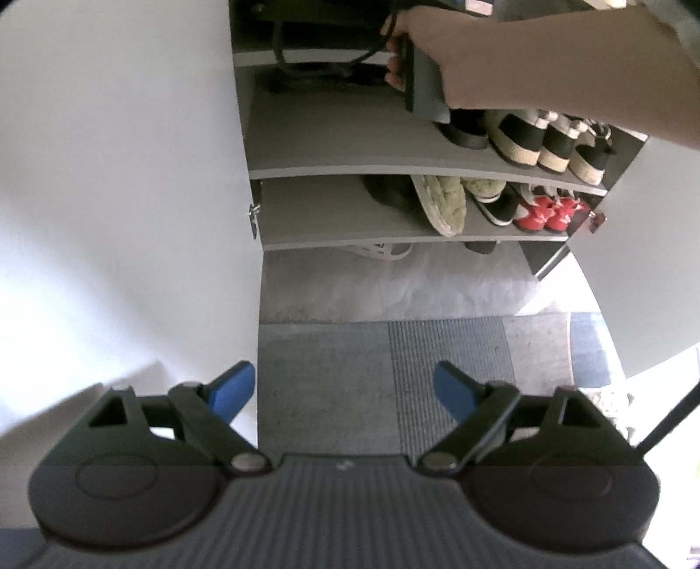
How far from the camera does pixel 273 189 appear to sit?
612 millimetres

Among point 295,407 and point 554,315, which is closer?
point 295,407

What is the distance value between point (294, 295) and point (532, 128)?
22.78 inches

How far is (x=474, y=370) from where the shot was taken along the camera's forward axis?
2.193ft

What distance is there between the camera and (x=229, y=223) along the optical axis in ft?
1.131

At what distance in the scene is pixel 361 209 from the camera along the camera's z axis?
2.009 ft

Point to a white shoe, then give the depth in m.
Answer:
(381, 252), 0.777 m

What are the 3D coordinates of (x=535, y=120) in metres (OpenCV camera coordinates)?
(0.304, -0.289, 0.417)

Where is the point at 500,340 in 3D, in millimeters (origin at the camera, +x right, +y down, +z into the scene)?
(356, 104, 712)

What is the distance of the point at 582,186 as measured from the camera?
0.506 meters

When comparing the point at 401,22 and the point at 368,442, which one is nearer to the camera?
the point at 401,22

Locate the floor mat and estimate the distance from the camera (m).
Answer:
(333, 377), 0.623 m

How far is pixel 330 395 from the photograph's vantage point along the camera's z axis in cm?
60.4

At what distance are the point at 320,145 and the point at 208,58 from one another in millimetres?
264

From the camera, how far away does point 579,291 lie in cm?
81.8

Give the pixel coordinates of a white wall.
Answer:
[110, 175]

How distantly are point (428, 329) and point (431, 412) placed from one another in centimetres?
18.2

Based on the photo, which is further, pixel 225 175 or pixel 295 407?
pixel 295 407

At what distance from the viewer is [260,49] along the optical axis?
0.268m

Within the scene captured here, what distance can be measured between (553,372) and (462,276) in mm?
343

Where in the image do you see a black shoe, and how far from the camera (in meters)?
[464,131], 0.470 meters
